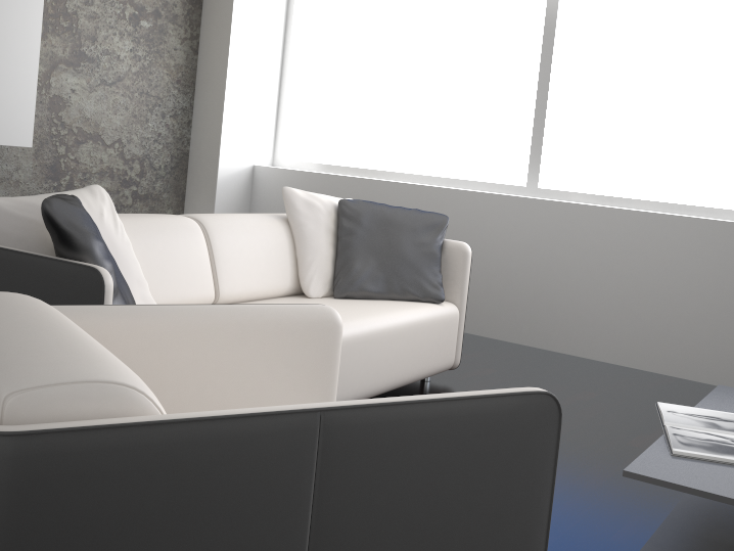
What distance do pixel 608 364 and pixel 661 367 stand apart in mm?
289

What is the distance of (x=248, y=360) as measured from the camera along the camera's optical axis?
1964mm

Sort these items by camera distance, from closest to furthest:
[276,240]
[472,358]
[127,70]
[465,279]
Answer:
[276,240]
[465,279]
[472,358]
[127,70]

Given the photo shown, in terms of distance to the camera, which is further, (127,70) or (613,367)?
(127,70)

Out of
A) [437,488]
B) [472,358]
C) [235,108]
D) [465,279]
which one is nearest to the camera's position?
[437,488]

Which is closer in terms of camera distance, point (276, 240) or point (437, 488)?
point (437, 488)

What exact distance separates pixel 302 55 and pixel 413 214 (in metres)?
2.87

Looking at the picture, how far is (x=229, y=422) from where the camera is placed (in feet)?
3.87

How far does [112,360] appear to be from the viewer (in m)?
1.25

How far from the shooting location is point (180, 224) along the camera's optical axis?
347 cm

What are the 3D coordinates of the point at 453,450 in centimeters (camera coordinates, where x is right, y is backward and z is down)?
(13, -138, 26)

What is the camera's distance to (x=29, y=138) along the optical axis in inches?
192

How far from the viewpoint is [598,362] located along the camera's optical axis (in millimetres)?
5036

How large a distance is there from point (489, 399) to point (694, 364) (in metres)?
3.73

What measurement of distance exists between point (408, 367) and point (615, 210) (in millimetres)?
1843

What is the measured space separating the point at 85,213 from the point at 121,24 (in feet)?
11.5

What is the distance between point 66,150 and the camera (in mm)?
5436

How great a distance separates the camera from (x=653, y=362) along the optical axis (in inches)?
193

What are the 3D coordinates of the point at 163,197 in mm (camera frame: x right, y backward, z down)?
(-1375, -6130, -528)

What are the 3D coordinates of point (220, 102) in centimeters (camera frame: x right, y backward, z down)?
(-99, -608, -117)

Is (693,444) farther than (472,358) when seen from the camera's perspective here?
No

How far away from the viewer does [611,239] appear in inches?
196

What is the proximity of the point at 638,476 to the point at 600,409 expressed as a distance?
6.16 feet
